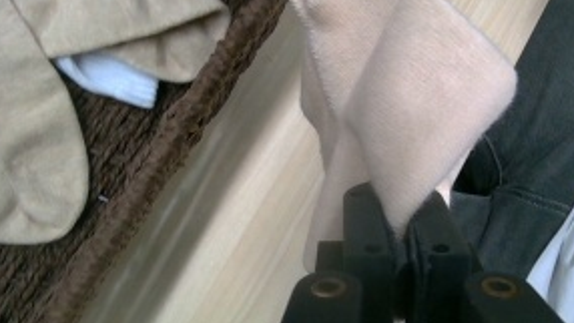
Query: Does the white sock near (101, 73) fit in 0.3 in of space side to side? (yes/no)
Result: no
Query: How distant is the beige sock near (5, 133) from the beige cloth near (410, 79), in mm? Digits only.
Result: 209
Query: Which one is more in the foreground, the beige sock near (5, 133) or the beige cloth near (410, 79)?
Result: beige cloth
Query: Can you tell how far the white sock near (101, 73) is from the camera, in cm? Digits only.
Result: 22.0
